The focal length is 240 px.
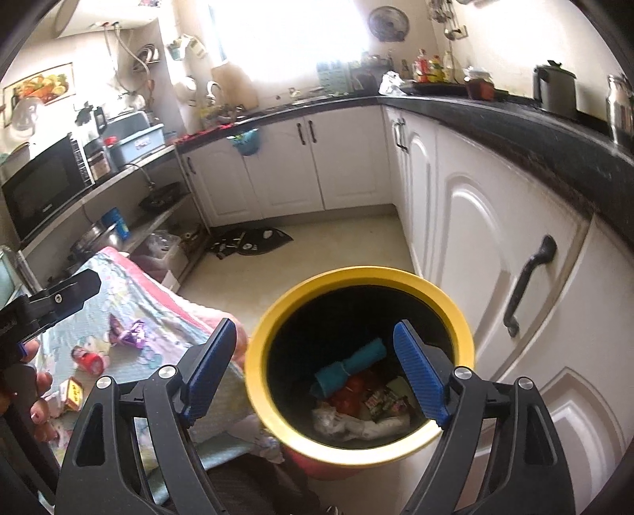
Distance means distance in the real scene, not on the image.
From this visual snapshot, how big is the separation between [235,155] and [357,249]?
892 mm

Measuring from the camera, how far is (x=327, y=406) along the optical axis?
361 mm

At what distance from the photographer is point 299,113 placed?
1102 mm

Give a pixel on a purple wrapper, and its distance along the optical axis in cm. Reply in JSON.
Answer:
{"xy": [128, 330], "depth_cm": 26.0}

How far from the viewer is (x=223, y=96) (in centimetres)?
140.6

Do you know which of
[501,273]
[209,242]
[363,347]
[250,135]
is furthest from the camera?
[209,242]

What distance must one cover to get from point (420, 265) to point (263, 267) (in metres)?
0.83

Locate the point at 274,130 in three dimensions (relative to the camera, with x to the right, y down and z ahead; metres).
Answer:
(-0.223, -0.705, 1.176)

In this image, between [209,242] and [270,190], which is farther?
[209,242]

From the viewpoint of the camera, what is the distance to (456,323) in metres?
0.25

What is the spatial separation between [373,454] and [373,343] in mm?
251

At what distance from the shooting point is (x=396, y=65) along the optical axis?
1.16 m

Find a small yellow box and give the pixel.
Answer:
(73,392)

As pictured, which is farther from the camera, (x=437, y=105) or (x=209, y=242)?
(x=209, y=242)

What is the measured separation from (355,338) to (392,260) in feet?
2.55

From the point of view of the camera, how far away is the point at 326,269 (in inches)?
46.56

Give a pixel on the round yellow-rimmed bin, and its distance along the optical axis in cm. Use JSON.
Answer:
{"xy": [358, 360], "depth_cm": 40.7}

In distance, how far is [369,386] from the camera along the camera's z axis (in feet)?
1.31

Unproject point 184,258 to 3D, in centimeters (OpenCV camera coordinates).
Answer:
(-78.5, -1.0, 131.5)

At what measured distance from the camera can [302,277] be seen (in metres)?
1.18
